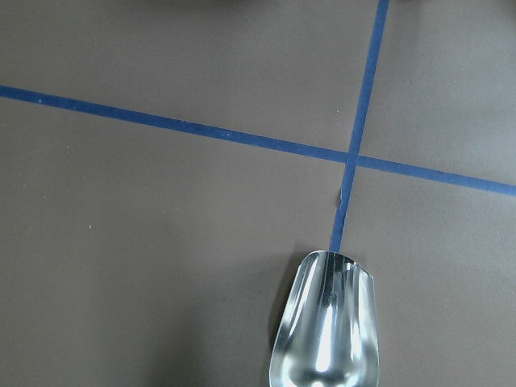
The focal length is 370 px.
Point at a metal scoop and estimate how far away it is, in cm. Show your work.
Location: (326, 342)
Endpoints: (282, 318), (376, 318)
Size in the image = 376 - 282 = 94 px
True size ~ 8.6 cm
Depth = focal length * true size / size in the image = 370 * 8.6 / 94 = 33.9 cm
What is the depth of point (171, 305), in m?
0.346
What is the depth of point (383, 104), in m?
0.353
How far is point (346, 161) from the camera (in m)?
0.352
